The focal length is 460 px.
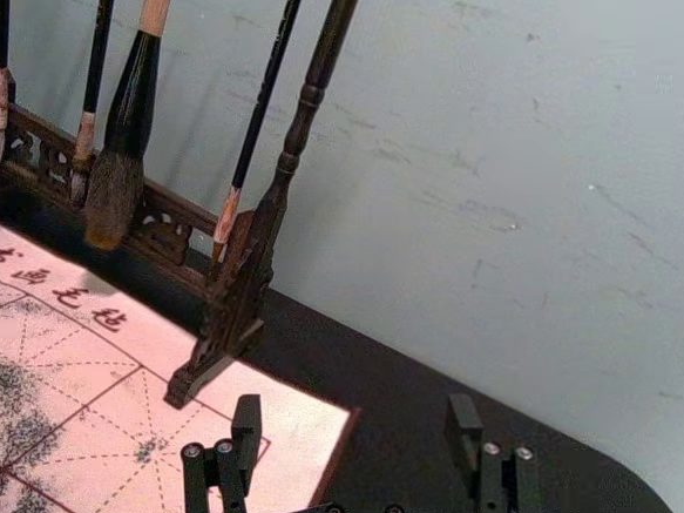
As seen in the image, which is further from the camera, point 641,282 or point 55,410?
point 641,282

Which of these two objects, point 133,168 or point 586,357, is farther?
point 586,357

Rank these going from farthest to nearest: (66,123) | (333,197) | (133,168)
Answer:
(66,123), (333,197), (133,168)

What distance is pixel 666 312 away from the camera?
1.186ft

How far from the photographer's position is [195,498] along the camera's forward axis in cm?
12.2

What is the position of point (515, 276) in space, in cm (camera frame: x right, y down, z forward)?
(14.4, 1.7, 38.5)

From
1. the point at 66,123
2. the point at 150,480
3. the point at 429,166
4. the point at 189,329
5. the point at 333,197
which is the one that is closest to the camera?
the point at 150,480

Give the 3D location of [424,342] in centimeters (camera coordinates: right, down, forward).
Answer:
(7.5, 7.9, 42.4)

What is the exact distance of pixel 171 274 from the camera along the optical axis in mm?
315

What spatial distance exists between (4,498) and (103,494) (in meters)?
0.042

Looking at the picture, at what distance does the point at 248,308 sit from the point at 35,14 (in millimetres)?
372

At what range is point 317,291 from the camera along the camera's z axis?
43.7cm

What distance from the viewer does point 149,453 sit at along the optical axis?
0.251 metres

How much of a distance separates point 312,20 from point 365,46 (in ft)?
0.161

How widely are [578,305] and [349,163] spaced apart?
222 millimetres

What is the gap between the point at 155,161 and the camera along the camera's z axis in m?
0.445

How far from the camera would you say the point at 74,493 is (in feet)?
0.716

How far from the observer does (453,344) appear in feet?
1.369

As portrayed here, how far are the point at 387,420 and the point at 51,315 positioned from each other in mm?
250

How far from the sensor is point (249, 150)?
26.3cm

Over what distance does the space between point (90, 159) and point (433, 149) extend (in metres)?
0.253

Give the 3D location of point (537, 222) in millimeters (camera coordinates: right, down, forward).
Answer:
(154, -27, 367)

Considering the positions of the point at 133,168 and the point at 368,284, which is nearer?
the point at 133,168
